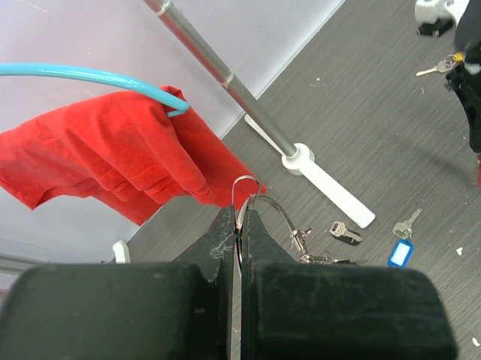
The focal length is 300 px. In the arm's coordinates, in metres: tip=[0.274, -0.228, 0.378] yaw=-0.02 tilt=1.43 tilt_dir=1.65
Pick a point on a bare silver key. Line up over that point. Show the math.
Bare silver key: pixel (403, 230)
Spot straight below the gripper: (378, 299)
Error right in the picture ≈ 0.054 m
Error up in the picture ≈ 0.091 m
Picture right, in the arm's axes = (cos(yaw), sin(yaw)) = (cos(-0.02), sin(-0.02)) = (1.000, -0.020)
Picture up, in the arm's axes = (-sin(yaw), cos(yaw)) = (0.020, 1.000)
Move = error right * picture right + error up * picture up = 0.054 * (1.000, -0.020) + 0.091 * (0.020, 1.000) = (0.056, 0.090) m
New position = tip + move = (0.274, -0.228) + (0.056, 0.090) = (0.330, -0.138) m
Distance to move = sqrt(0.056^2 + 0.090^2) = 0.106 m
Already lined up (within 0.02 m)? 0.106 >= 0.02, so no
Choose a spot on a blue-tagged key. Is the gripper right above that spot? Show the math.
Blue-tagged key: pixel (400, 256)
Spot straight below the gripper: (378, 299)
Error right in the picture ≈ 0.041 m
Error up in the picture ≈ 0.054 m
Picture right, in the arm's axes = (cos(yaw), sin(yaw)) = (cos(-0.02), sin(-0.02)) = (1.000, -0.020)
Picture up, in the arm's axes = (-sin(yaw), cos(yaw)) = (0.020, 1.000)
Move = error right * picture right + error up * picture up = 0.041 * (1.000, -0.020) + 0.054 * (0.020, 1.000) = (0.042, 0.053) m
New position = tip + move = (0.274, -0.228) + (0.042, 0.053) = (0.316, -0.175) m
Distance to move = sqrt(0.042^2 + 0.053^2) = 0.068 m
Lined up (within 0.02 m)? 0.068 >= 0.02, so no
